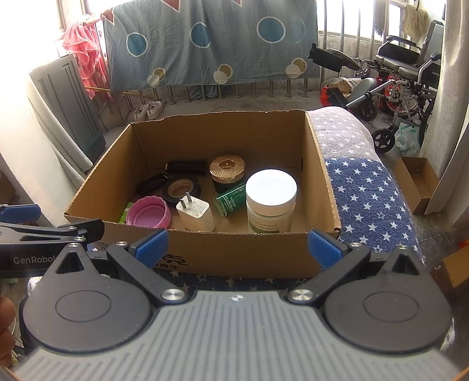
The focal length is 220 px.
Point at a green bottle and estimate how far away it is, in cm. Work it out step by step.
Pixel: (232, 199)
Edges: (228, 190), (238, 209)
Span in pixels = √((238 − 228)² + (209 − 190)²) = 21 px
Real span ≈ 3.3 cm
Depth = focal length × real span / span in pixels = 220 × 3.3 / 21 = 34.6 cm
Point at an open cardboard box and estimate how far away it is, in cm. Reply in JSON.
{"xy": [223, 132], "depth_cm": 35.7}
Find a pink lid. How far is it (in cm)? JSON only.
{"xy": [149, 214], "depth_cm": 33.1}
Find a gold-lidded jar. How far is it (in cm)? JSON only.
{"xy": [228, 171], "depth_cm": 34.9}
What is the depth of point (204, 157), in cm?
39.0
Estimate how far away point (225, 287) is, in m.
0.262
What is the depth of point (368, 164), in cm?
39.4
